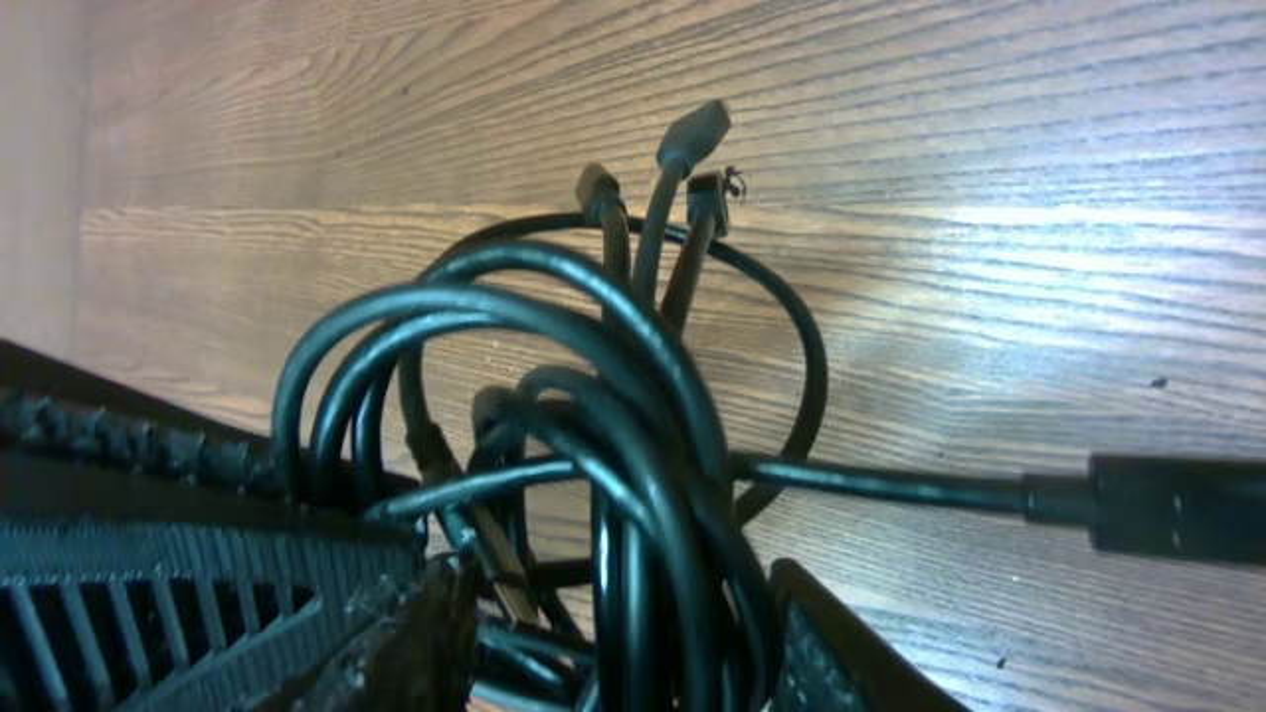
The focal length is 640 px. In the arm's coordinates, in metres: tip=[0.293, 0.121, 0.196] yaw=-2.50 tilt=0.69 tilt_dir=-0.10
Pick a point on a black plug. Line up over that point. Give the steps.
Black plug: pixel (697, 131)
Spot straight below the gripper: (626, 588)
Offset right in the picture ~ -0.018 m (measured parallel to the ground, though from here the point appears right of the landing spot)
Offset up in the picture ~ 0.091 m
Picture right, in the arm's axes = (cos(yaw), sin(yaw)) = (cos(-2.50), sin(-2.50)) = (-0.801, -0.598)
Picture up, in the arm's axes = (-sin(yaw), cos(yaw)) = (0.598, -0.801)
Move = offset right * picture right + offset up * picture up = -0.018 * (-0.801, -0.598) + 0.091 * (0.598, -0.801) = (0.069, -0.062) m
New position = tip + move = (0.293, 0.121) + (0.069, -0.062) = (0.362, 0.059) m
Distance to move = sqrt(0.069**2 + (-0.062)**2) = 0.093 m
Lined up to begin with (within 0.02 m)? 0.093 >= 0.02, so no
